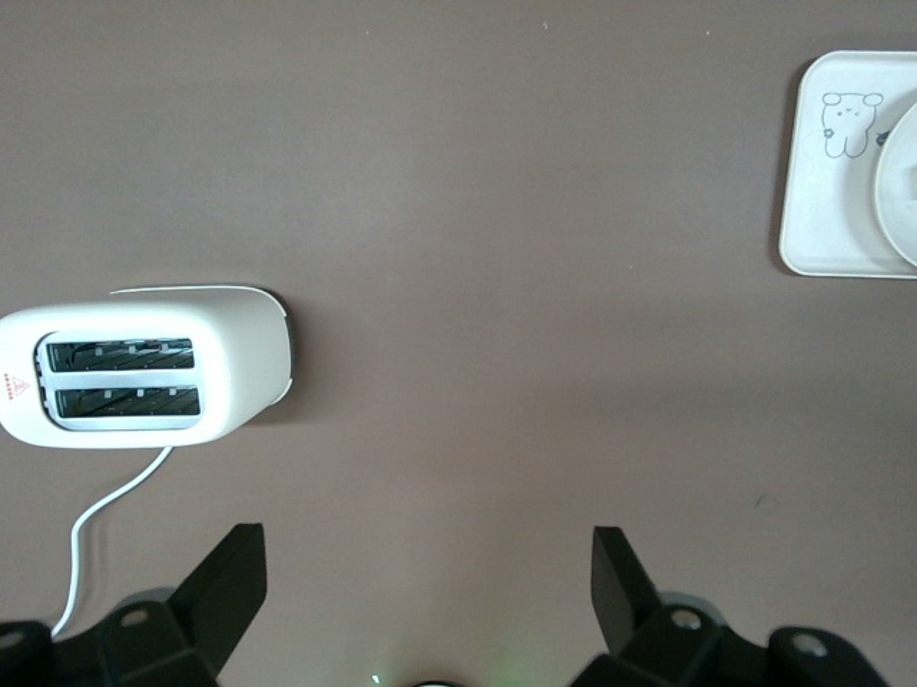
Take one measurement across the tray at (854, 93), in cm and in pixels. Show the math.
Physical span ≈ 22.3 cm
Edge pixels: (848, 52), (848, 275)
Apparent span = 275 - 52 = 223 px
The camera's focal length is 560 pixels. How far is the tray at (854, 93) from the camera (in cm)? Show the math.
Distance = focal length * physical span / apparent span = 560 * 22.3 / 223 = 56.0 cm
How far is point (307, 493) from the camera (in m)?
0.659
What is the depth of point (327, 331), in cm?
62.3
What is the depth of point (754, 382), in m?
0.617
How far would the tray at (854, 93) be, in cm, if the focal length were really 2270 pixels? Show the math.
Distance = focal length * physical span / apparent span = 2270 * 22.3 / 223 = 227.0 cm
